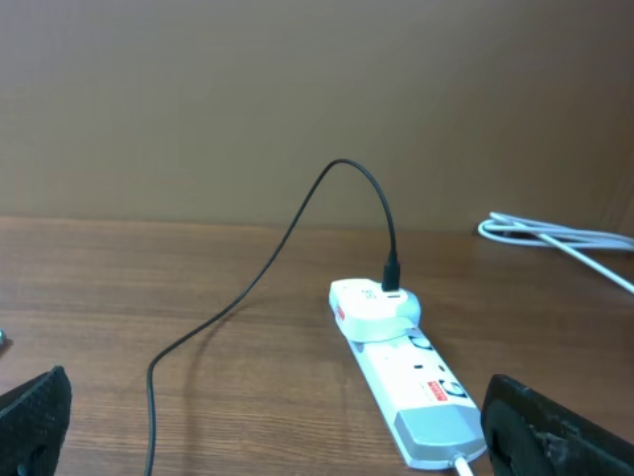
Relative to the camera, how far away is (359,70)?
22.10 inches

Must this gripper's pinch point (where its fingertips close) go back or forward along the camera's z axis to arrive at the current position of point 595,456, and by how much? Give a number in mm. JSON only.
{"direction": "back", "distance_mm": 27}

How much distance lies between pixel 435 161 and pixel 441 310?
23.9cm

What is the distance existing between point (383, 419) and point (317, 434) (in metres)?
0.054

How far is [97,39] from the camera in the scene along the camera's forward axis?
517 millimetres

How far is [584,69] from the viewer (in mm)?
583

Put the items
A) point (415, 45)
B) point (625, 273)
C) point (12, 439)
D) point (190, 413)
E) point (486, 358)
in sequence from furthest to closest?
point (625, 273), point (415, 45), point (486, 358), point (190, 413), point (12, 439)

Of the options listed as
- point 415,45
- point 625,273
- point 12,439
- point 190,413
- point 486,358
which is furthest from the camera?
point 625,273

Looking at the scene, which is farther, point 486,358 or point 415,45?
point 415,45

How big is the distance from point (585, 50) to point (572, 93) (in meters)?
0.051

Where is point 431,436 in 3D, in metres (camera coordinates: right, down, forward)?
(0.075, 0.132, 0.291)

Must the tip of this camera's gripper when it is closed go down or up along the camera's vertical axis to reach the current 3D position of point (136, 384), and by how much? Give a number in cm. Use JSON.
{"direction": "down", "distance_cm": 8.4}

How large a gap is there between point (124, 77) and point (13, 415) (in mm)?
565

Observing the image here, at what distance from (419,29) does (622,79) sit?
0.914ft

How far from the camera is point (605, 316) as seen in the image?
492 millimetres

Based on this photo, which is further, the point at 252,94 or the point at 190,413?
the point at 252,94

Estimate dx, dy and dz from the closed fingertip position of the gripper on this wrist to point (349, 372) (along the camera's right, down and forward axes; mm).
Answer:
(36, 81, 279)

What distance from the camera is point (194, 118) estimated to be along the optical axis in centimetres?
57.0

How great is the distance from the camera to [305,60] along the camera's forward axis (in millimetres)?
550

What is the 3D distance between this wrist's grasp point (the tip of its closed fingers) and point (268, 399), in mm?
260

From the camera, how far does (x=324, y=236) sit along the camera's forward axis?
62.2 centimetres

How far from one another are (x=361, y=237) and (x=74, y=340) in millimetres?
393

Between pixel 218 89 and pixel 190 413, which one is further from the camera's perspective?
pixel 218 89

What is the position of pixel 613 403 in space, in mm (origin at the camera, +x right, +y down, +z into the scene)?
(241, 136, 372)

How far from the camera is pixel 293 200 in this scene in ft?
2.075

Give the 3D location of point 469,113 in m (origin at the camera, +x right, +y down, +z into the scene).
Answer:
(0.204, -0.168, 0.596)

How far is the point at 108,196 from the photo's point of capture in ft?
1.993
